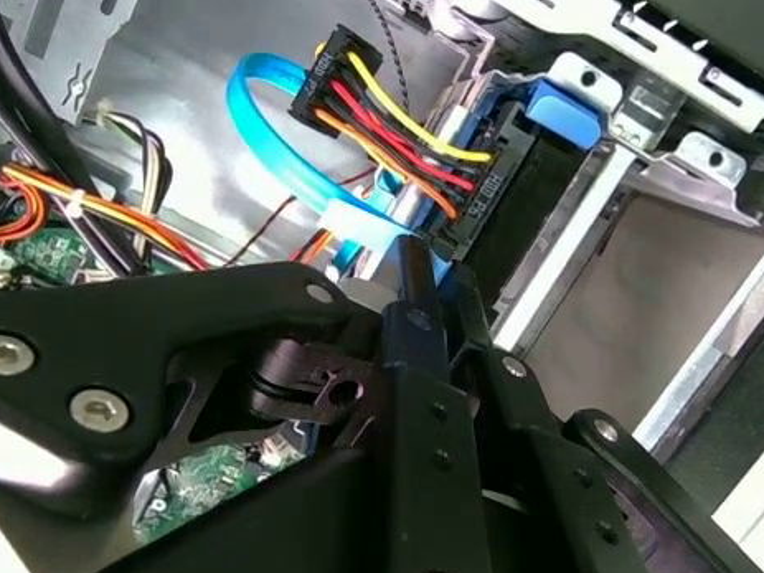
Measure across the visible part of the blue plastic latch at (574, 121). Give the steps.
Physical span ≈ 1.8 cm
Edge pixels: (531, 96), (600, 136)
Span in the image = √((600 − 531)² + (136 − 96)²) = 80 px
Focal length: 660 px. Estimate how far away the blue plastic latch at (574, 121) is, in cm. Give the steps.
Distance = focal length × physical span ÷ span in the image = 660 × 1.8 ÷ 80 = 14.8 cm
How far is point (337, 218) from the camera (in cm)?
16.4
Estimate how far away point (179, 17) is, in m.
0.29
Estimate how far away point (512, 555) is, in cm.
8.4
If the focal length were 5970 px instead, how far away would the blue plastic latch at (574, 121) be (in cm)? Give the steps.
Distance = focal length × physical span ÷ span in the image = 5970 × 1.8 ÷ 80 = 134.3 cm
